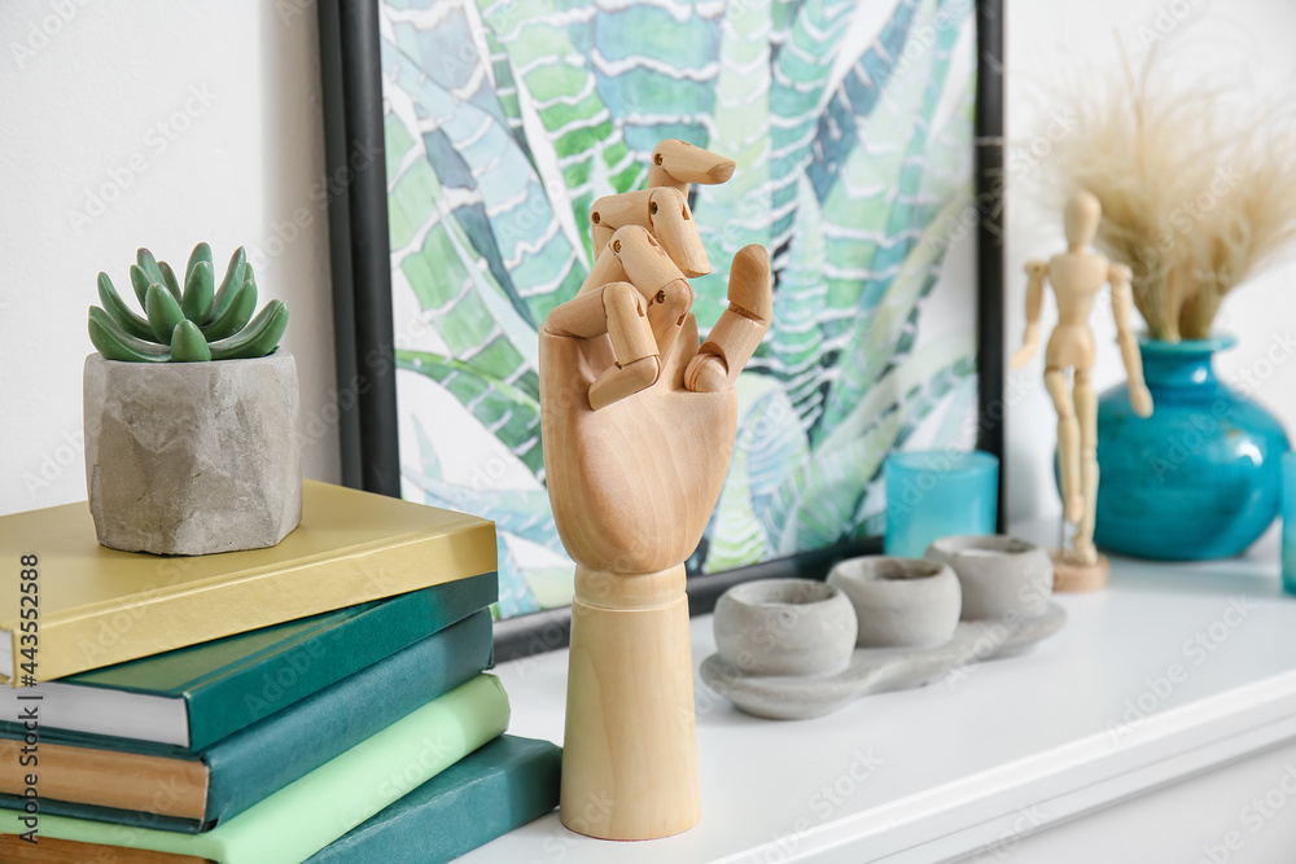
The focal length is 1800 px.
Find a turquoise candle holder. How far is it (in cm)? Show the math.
Position in the image: (938, 498)
Endpoints: (887, 521), (998, 470)
Apparent size = √((998 − 887)² + (521 − 470)²) = 122 px
True size ≈ 7.4 cm
Depth = focal length × true size ÷ apparent size = 1800 × 7.4 ÷ 122 = 109.2 cm
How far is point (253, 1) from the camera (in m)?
0.88
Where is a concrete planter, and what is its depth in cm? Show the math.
Position in the image: (193, 454)
Endpoints: (87, 451), (300, 456)
Apparent size = √((300 − 87)² + (456 − 451)²) = 213 px
True size ≈ 8.6 cm
Depth = focal length × true size ÷ apparent size = 1800 × 8.6 ÷ 213 = 72.7 cm
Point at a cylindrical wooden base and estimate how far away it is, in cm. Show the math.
Position in the image: (630, 707)
Endpoints: (630, 575), (630, 837)
Apparent size = 837 − 575 = 262 px
True size ≈ 11.0 cm
Depth = focal length × true size ÷ apparent size = 1800 × 11.0 ÷ 262 = 75.6 cm
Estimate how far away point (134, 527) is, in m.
0.73
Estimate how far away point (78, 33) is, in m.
0.84
